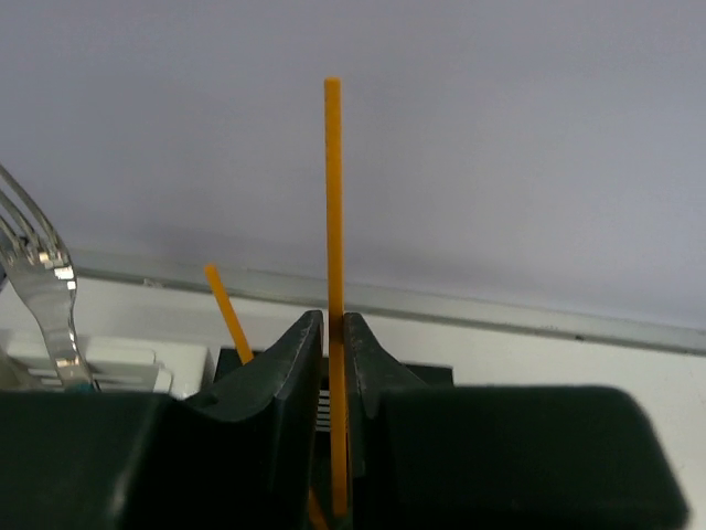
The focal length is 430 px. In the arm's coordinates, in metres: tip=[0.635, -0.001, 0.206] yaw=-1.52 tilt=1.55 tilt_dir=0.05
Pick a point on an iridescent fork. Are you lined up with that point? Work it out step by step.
Iridescent fork: pixel (35, 258)
Where the gripper would land if it went straight down: (332, 320)
Gap right in the image ≈ -0.112 m
Gap up in the image ≈ 0.024 m
Image right, in the arm's axes = (cos(yaw), sin(yaw)) = (cos(-1.52), sin(-1.52)) = (0.051, -0.999)
Image up, in the arm's axes = (-sin(yaw), cos(yaw)) = (0.999, 0.051)
Move = gap right × image right + gap up × image up = -0.112 × (0.051, -0.999) + 0.024 × (0.999, 0.051) = (0.018, 0.113) m
Target = tip + move = (0.635, -0.001) + (0.018, 0.113) = (0.653, 0.112) m
Distance to move = √(0.018² + 0.113²) = 0.114 m
Lined up (within 0.02 m)? 0.114 ≥ 0.02, so no
